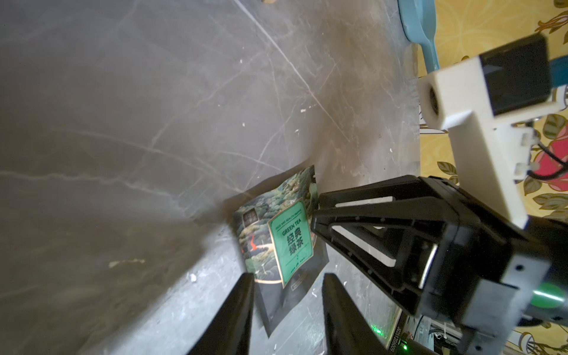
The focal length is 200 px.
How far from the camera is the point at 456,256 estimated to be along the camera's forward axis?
102mm

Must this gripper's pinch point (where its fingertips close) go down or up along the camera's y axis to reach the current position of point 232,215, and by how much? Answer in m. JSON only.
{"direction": "up", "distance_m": 0.026}

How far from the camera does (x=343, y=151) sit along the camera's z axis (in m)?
0.207

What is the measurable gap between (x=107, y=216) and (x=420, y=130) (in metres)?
0.584

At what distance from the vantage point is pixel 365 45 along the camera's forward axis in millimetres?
235

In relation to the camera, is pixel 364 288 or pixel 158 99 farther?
pixel 364 288

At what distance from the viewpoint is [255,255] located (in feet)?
0.400

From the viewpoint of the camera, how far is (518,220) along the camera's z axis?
100mm

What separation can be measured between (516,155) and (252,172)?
14.4 centimetres

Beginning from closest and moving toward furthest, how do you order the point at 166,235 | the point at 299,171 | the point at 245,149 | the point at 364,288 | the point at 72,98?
the point at 72,98, the point at 166,235, the point at 245,149, the point at 299,171, the point at 364,288

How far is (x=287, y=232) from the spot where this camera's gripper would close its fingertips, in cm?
4.7

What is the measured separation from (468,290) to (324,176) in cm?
11.5

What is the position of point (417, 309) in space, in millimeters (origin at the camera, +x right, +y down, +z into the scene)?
(76, 74, 114)

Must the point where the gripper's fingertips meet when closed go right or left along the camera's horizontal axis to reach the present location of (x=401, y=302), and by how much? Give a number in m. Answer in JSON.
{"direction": "right", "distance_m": 0.069}

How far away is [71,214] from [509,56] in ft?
0.644

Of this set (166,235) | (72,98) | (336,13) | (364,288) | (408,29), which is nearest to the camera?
(72,98)

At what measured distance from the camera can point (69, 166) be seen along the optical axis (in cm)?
7.2

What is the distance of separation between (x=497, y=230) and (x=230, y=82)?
160mm

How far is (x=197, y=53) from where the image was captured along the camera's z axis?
0.333 ft

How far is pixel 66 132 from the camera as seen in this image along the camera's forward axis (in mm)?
71

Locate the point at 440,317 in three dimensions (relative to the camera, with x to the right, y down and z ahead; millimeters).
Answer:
(87, 77, 112)

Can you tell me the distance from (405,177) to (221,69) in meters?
0.149

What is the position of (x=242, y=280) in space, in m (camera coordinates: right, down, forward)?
(-0.019, 0.044, 0.087)

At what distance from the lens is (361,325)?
6.4cm

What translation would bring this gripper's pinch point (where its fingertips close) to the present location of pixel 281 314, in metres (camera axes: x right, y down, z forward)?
(-0.003, 0.046, 0.048)

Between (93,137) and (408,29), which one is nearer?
(93,137)

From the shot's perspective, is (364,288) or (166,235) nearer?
(166,235)
